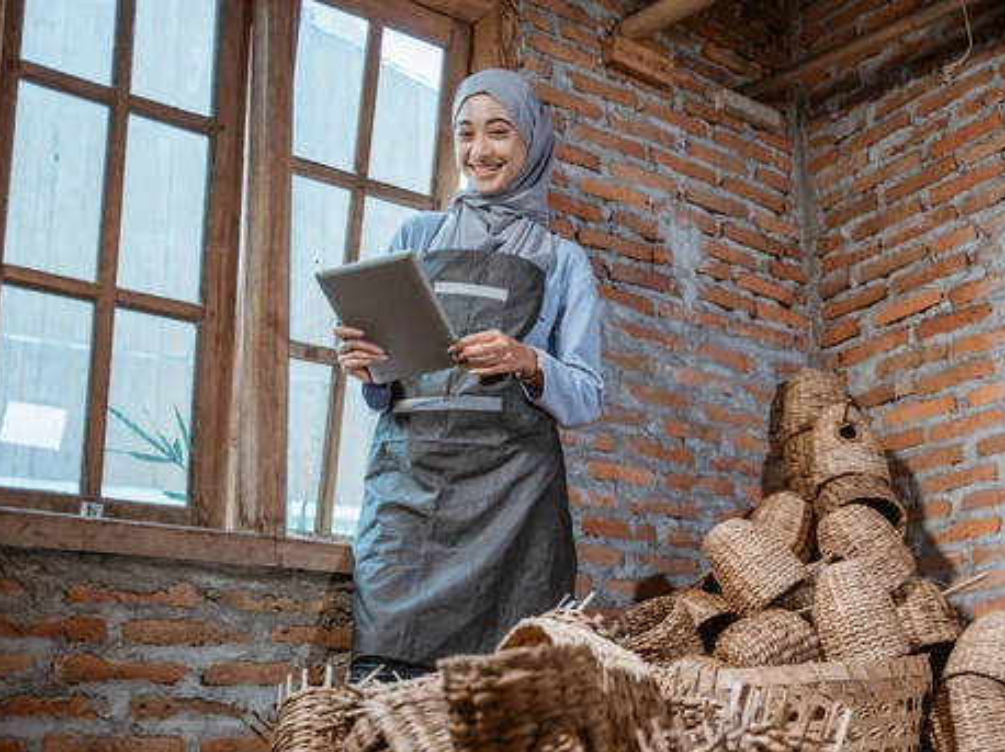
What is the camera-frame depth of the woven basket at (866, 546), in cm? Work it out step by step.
Opposite edges: (817, 523), (916, 566)
True size across the view ≈ 32.2 cm
Size in pixels = √((916 − 817)² + (566 − 523)²) = 108 px
Focal length ≈ 1240 px
Depth = focal length × true size / size in pixels = 1240 × 32.2 / 108 = 369.7 cm
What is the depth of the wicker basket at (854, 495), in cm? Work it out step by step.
Opposite edges: (812, 501), (907, 513)
True size across the view ≈ 29.8 cm
Size in pixels = √((907 − 812)² + (513 − 501)²) = 96 px
Depth = focal length × true size / size in pixels = 1240 × 29.8 / 96 = 384.9 cm
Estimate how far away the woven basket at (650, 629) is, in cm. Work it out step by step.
Opposite edges: (608, 628), (698, 628)
True size across the view ≈ 24.2 cm
Size in pixels = 698 − 608 = 90 px
Depth = focal length × true size / size in pixels = 1240 × 24.2 / 90 = 333.4 cm
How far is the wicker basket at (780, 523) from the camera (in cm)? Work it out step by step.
Opposite edges: (752, 510), (809, 556)
True size across the view ≈ 23.0 cm
Size in pixels = √((809 − 752)² + (556 − 510)²) = 73 px
Depth = focal length × true size / size in pixels = 1240 × 23.0 / 73 = 390.7 cm
